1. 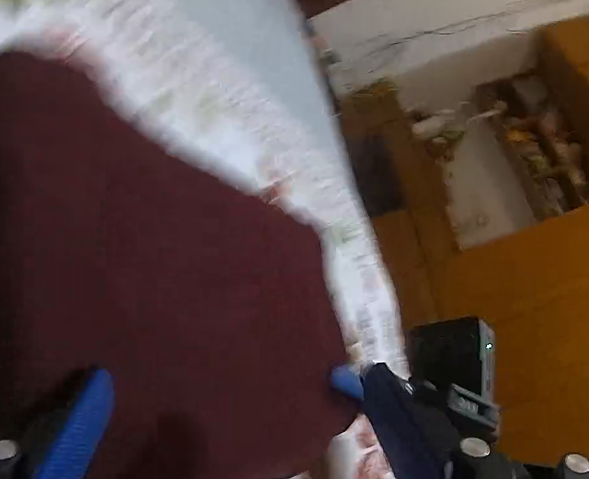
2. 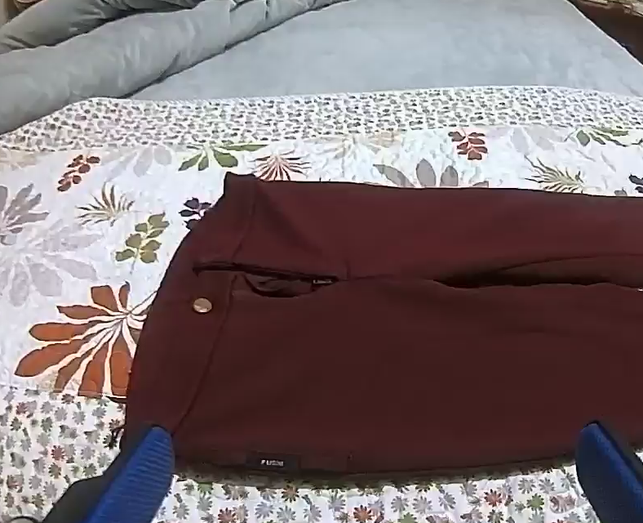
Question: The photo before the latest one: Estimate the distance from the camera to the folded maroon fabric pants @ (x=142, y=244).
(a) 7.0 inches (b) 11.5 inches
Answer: (a)

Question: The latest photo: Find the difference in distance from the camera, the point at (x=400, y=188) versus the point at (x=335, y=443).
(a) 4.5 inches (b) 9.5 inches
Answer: (b)

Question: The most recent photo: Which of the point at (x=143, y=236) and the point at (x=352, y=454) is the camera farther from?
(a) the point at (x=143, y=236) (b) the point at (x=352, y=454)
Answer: (a)

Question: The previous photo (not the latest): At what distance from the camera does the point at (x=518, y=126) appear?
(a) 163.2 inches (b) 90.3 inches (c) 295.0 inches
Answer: (b)

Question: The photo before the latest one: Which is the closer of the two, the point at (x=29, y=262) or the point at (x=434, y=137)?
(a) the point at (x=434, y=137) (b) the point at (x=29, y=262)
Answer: (b)

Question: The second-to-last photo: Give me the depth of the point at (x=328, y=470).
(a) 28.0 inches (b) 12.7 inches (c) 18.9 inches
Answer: (b)

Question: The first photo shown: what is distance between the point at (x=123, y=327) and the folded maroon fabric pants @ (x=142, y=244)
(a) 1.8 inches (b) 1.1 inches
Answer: (a)

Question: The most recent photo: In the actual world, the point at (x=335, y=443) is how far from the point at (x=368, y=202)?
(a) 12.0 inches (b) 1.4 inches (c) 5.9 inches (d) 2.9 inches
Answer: (a)

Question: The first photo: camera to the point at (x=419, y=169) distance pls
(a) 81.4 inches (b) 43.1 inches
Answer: (a)

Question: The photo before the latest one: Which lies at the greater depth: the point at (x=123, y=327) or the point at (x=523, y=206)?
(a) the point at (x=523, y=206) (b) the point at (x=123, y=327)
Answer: (a)

